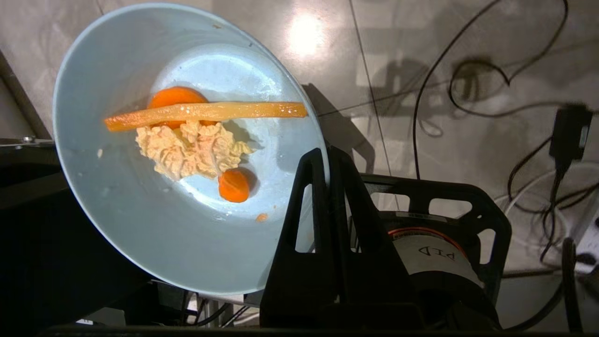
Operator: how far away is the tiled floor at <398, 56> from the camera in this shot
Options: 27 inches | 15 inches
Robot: 27 inches
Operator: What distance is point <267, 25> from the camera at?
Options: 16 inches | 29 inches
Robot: 29 inches
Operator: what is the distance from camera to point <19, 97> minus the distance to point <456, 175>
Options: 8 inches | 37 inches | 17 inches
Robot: 8 inches
